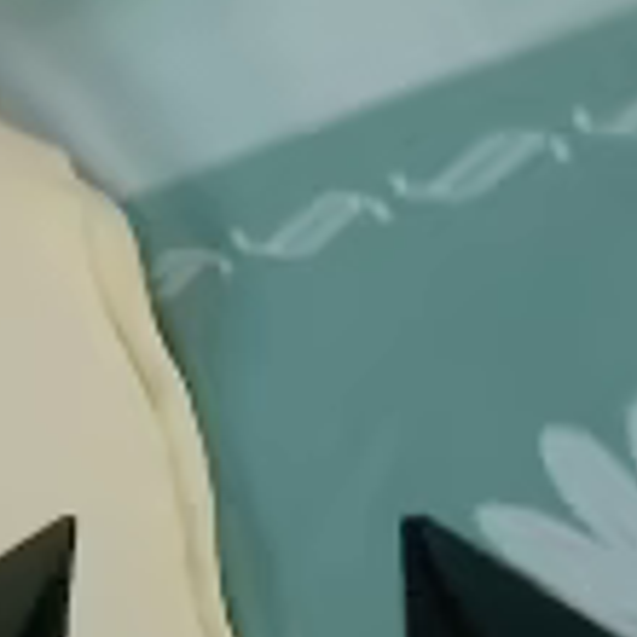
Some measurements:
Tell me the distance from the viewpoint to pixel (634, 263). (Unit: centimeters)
25.9 cm

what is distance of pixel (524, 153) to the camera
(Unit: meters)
0.258 m

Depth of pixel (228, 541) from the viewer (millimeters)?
309 mm

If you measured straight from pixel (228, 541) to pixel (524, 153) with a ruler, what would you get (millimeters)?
115 mm

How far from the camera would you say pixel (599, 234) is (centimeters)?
25.9 cm

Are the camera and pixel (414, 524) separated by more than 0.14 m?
yes

